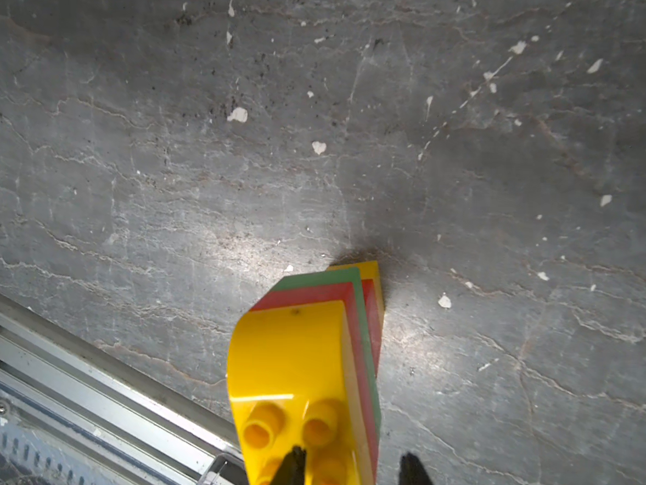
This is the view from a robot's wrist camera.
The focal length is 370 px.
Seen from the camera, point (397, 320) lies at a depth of 22 centimetres.
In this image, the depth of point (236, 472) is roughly 27 centimetres.
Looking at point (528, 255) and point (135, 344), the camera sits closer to point (528, 255).
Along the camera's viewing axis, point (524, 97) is 18 centimetres out.
